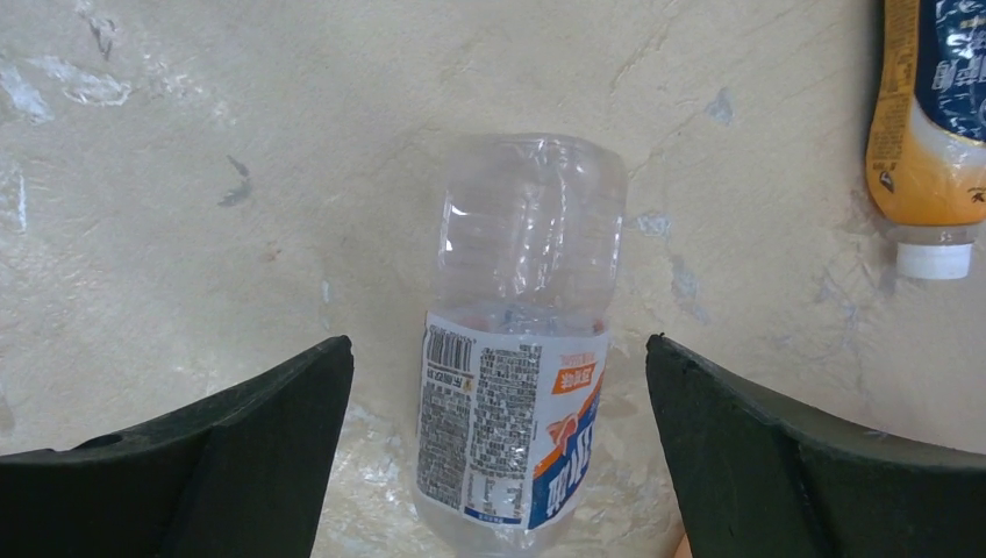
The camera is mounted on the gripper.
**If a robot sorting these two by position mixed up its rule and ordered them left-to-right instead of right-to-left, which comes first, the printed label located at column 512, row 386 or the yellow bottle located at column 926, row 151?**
the printed label

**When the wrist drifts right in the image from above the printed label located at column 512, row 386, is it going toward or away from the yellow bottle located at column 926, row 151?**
toward

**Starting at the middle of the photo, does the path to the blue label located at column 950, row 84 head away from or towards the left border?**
away from

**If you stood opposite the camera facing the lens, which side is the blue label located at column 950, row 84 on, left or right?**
left

